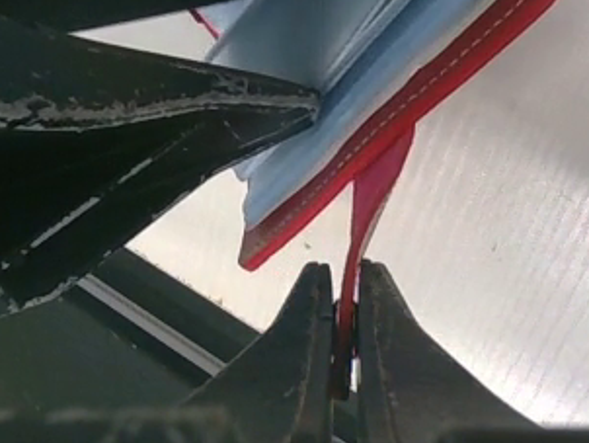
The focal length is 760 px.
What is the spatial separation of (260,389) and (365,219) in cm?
6.8

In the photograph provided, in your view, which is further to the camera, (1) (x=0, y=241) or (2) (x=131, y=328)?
(2) (x=131, y=328)

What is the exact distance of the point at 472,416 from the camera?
0.250 feet

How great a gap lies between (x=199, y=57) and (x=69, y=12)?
74mm

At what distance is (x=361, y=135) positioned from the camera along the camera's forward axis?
166mm

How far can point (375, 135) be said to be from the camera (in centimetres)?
16.2

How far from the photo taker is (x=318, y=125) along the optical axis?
0.18 meters

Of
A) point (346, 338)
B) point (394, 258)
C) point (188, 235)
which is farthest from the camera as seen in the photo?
point (188, 235)

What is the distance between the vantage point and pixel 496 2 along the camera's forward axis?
14.7 centimetres

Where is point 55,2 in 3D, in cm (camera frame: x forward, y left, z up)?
(17.6, 5.4, 5.0)

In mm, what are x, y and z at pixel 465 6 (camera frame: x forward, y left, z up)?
(147, -34, 43)

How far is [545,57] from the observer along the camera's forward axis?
191mm

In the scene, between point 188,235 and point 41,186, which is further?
point 188,235

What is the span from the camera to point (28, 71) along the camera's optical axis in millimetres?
110

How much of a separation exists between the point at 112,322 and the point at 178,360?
0.110 ft

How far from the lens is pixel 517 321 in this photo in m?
0.22

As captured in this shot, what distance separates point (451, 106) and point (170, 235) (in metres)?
0.12

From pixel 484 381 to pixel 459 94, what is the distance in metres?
0.09

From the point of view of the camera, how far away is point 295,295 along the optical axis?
12.3cm

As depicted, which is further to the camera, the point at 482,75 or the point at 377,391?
the point at 482,75

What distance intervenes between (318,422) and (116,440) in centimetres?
4.4

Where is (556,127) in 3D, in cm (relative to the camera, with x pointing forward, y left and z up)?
(19.5, -6.9, 2.5)

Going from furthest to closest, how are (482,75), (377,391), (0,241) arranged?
1. (482,75)
2. (0,241)
3. (377,391)
